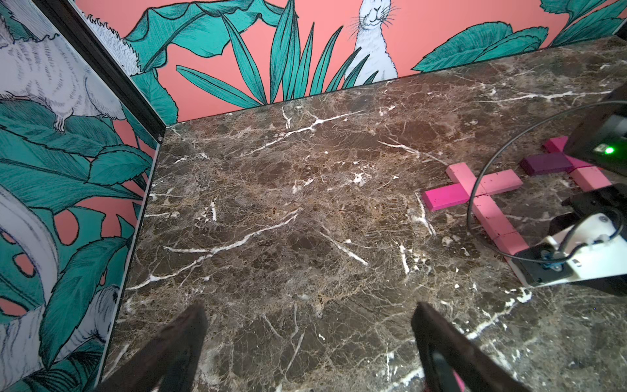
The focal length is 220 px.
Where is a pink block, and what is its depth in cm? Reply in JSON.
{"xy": [447, 196], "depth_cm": 34.4}
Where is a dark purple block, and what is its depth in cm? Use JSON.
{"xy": [543, 164], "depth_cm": 35.8}
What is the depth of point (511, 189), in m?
0.351
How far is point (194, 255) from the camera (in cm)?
35.1
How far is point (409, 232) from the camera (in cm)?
33.6
